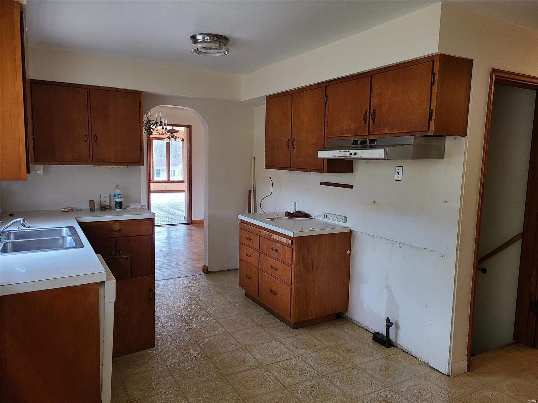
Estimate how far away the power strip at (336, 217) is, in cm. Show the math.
Edge pixels: (322, 215), (346, 220)
Physical span ≈ 23.8 cm
Span in pixels = √((346 - 322)² + (220 - 215)²) = 25 px
Focal length ≈ 400 px
Distance from the camera = focal length · physical span / span in pixels = 400 · 23.8 / 25 = 380.8 cm
